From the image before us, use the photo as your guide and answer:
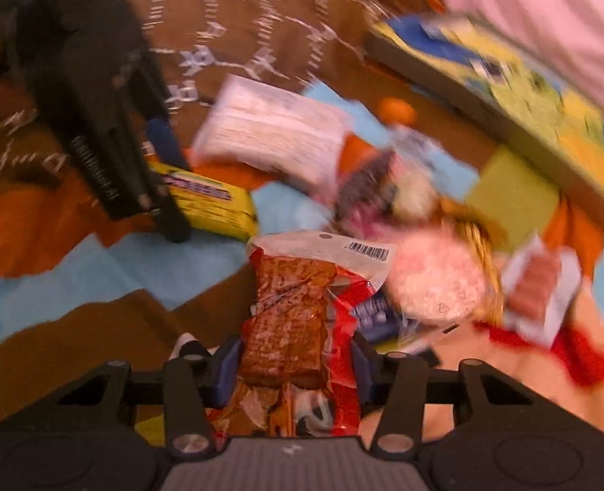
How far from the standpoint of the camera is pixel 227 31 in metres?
0.33

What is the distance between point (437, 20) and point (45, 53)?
0.51 meters

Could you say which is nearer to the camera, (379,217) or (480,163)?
(379,217)

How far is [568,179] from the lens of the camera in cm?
25.4

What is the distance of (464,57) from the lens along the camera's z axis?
0.40 meters

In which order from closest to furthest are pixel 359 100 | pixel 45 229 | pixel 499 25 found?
pixel 45 229 → pixel 359 100 → pixel 499 25

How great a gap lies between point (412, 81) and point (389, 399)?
0.37m

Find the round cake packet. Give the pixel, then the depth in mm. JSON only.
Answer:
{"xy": [436, 280], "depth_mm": 205}

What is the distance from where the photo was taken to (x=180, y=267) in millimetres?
208

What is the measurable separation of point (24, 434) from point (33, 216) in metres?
0.19

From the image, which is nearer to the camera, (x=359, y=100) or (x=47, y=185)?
(x=47, y=185)

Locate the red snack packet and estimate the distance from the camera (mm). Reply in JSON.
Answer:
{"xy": [290, 308], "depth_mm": 142}

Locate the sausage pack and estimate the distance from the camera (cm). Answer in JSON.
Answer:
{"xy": [540, 284], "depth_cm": 22.9}

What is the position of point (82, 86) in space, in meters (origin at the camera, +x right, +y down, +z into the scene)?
(-0.081, -0.060, 0.101)

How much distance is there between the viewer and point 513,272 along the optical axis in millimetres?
249

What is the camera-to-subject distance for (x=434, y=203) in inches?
10.51

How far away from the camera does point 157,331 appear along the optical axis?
0.17 meters

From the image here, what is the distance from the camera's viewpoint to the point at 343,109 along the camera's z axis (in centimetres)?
29.9

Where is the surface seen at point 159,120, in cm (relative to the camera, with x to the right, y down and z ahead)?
(-9.1, -8.2, 20.3)

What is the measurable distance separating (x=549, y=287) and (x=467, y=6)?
472 millimetres
